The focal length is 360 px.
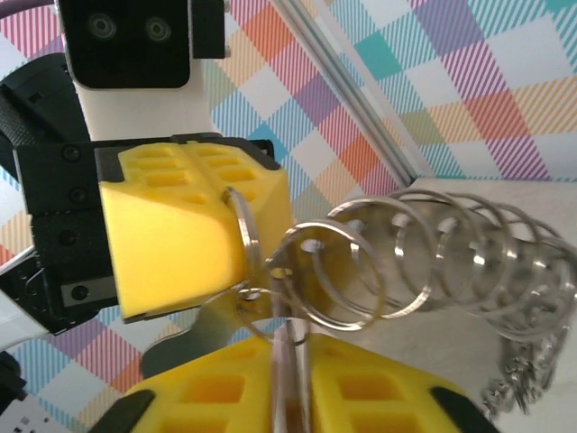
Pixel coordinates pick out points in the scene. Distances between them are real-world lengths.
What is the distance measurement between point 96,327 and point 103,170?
0.72m

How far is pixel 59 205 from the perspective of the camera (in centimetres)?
12.2

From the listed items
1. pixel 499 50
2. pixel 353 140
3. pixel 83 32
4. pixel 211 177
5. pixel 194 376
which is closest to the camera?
pixel 194 376

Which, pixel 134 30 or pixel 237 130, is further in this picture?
pixel 237 130

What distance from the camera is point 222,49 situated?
0.14 meters

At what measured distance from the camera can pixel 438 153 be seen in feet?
2.52

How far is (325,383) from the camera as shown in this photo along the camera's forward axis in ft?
0.21

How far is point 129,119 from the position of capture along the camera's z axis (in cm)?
13.5

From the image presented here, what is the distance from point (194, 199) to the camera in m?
0.08

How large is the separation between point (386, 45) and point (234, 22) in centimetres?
30.9

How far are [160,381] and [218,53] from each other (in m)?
0.12

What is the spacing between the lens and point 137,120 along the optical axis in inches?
5.35

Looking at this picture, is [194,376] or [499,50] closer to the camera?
[194,376]

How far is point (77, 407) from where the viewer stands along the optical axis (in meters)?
0.70

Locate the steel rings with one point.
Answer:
(423,253)

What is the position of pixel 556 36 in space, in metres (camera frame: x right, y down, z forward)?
(0.339, -0.226, 0.438)

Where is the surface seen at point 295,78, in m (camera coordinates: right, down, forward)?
(0.024, -0.307, 0.781)

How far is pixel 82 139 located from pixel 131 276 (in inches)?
5.52
